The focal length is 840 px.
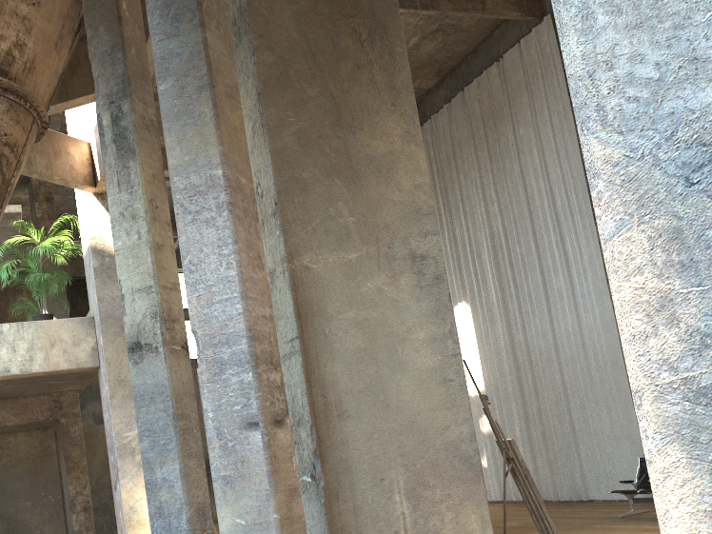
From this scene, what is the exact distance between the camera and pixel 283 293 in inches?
199

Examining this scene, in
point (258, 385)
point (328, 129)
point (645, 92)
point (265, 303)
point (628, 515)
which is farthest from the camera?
point (628, 515)

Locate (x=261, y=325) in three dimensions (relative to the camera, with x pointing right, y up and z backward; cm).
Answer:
(-47, -29, -412)

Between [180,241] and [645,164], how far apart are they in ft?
9.80

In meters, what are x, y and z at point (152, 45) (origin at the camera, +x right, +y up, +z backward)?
(-1.05, 1.14, -4.41)

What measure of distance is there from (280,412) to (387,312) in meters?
1.32

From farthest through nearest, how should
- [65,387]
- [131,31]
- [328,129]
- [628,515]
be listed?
[65,387] > [628,515] > [131,31] > [328,129]

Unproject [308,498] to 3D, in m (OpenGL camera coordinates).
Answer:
(-0.28, -1.38, -4.89)

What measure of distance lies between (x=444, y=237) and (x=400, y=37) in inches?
530

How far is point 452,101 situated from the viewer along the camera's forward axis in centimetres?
1854

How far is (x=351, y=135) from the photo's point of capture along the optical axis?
542cm

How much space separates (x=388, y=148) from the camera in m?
5.51

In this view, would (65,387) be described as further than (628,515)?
Yes

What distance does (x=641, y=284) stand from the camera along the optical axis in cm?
151

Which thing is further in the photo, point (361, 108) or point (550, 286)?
point (550, 286)

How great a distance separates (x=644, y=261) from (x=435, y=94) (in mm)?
18390

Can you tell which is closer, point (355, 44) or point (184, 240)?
point (184, 240)

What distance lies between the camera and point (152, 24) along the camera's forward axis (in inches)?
174

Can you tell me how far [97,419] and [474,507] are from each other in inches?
938

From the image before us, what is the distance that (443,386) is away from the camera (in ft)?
17.1

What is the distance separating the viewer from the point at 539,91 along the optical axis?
627 inches

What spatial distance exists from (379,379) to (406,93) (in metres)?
1.93

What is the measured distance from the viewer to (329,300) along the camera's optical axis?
5052mm
